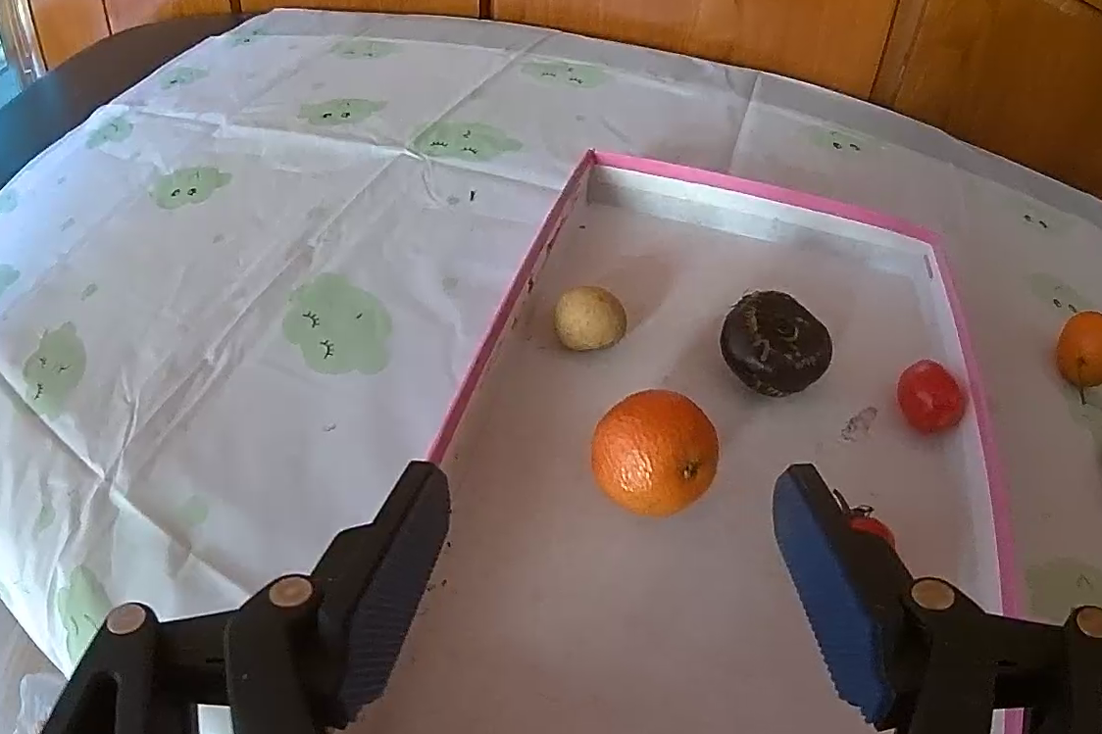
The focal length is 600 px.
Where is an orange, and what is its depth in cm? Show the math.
Pixel: (654, 443)
Opposite edges: (610, 408), (699, 497)
Span in pixels = √((699 − 610)² + (497 − 408)²) = 126 px
Real span ≈ 3.9 cm
Distance from the camera = focal length × real span ÷ span in pixels = 600 × 3.9 ÷ 126 = 18.6 cm
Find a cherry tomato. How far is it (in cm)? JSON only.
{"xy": [932, 399], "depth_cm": 21.5}
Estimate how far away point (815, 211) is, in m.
0.294
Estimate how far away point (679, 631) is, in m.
0.167
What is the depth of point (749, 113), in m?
0.418
